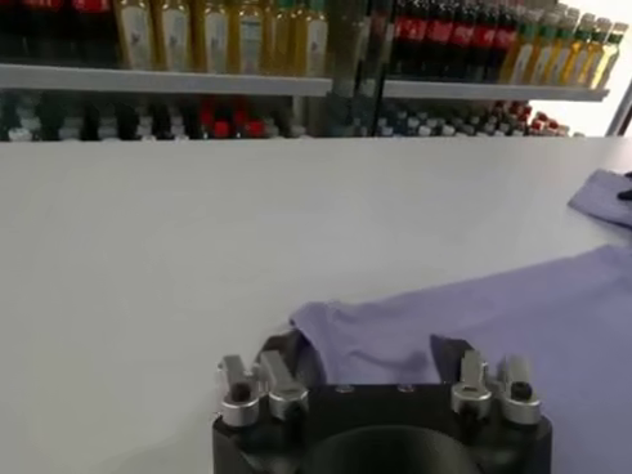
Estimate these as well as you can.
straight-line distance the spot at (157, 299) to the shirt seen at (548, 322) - 0.249 meters
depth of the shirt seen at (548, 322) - 0.272 meters
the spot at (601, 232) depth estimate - 0.387 meters
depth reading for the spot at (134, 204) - 0.331 meters
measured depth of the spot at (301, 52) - 0.953 meters
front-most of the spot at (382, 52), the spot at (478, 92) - the spot at (382, 52)
